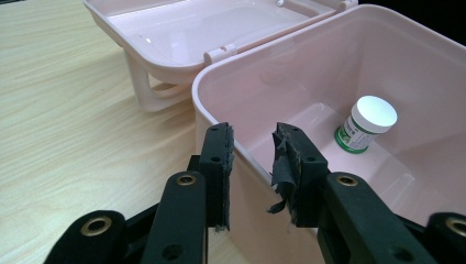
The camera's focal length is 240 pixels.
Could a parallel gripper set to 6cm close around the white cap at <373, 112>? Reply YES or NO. YES
